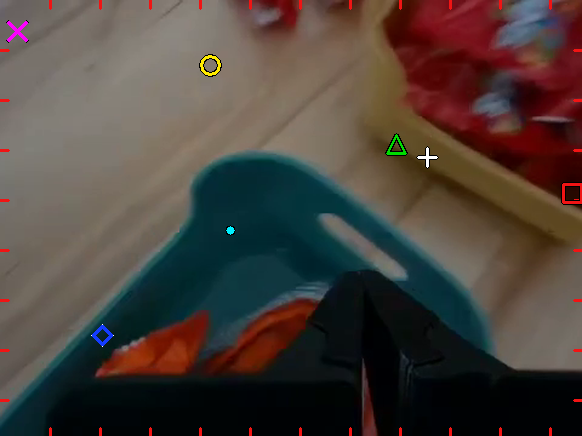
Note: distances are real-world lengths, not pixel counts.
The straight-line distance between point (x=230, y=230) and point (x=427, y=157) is 9.2 cm.
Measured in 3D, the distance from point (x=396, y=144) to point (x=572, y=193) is 8.1 cm.
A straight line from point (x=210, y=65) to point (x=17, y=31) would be 9.2 cm long.
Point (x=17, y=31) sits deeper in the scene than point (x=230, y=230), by 4.7 cm.
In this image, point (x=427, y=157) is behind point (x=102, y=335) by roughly 3.7 cm.
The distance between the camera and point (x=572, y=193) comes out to 16.5 cm.
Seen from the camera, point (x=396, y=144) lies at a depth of 17.9 cm.
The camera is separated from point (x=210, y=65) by 20.0 cm.
